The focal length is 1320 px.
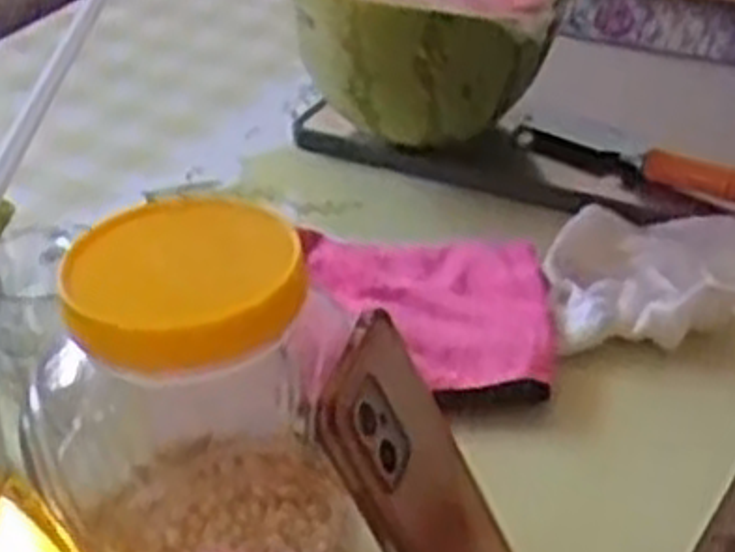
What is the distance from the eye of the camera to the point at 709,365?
740 mm

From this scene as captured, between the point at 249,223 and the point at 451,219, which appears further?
the point at 451,219

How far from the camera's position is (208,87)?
1.073 meters

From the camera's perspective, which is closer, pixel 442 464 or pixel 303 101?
pixel 442 464

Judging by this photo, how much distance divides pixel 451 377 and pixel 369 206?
226 mm

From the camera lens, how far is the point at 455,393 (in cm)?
71.2

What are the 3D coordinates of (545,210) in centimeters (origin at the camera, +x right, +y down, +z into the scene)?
(11.9, -4.4, 88.1)

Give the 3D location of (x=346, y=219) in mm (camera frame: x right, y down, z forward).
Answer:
(-14, -38, 903)

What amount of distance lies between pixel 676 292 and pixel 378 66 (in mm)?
235

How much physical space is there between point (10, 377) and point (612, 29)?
34.37 inches

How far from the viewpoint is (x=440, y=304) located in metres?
0.774

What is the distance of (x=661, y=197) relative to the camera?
845mm

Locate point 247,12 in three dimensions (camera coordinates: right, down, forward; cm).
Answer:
(-10.4, -22.9, 114.4)

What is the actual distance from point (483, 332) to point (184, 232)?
0.257m

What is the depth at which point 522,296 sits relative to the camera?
2.544 feet

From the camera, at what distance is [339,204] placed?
90.2cm

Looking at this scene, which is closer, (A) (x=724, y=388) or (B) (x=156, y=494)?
(B) (x=156, y=494)

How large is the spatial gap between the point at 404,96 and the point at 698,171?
0.192 m

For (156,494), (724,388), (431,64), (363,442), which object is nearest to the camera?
(363,442)

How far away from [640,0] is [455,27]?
557mm

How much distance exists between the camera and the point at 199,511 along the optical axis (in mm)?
591

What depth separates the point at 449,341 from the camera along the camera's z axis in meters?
0.748

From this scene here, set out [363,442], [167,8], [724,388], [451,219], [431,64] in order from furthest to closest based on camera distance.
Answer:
[167,8], [451,219], [431,64], [724,388], [363,442]
